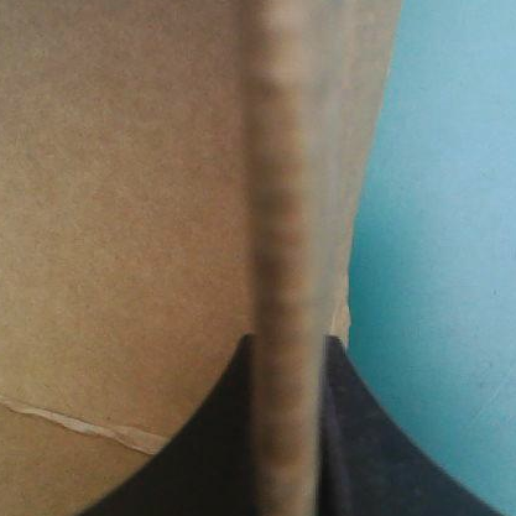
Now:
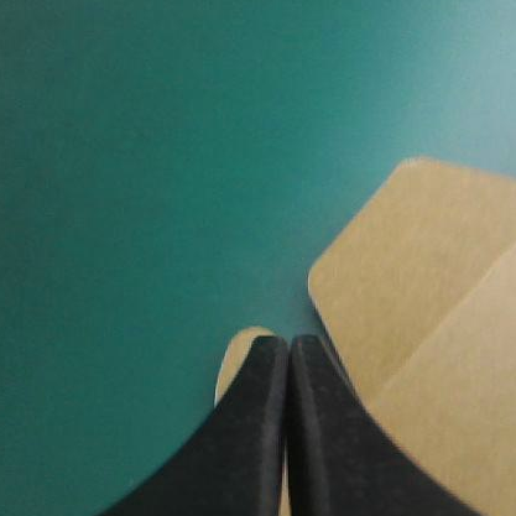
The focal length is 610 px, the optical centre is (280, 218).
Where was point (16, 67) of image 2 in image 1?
out of view
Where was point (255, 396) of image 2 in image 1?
on the gripper
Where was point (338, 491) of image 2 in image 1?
on the gripper
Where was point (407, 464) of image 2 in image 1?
on the gripper
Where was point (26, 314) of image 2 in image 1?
out of view
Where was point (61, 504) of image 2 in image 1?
out of view
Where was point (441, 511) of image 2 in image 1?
on the gripper
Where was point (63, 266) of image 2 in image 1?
out of view
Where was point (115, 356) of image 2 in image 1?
out of view
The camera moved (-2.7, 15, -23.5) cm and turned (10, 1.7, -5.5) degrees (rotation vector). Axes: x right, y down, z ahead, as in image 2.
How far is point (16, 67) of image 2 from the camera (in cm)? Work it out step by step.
Same point in image 1: out of view, so can't triangulate
Depth ≈ 59.1 cm
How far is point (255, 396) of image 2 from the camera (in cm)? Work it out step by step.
Same point in image 1: it moves with the camera, so can't triangulate
Depth ≈ 9.3 cm
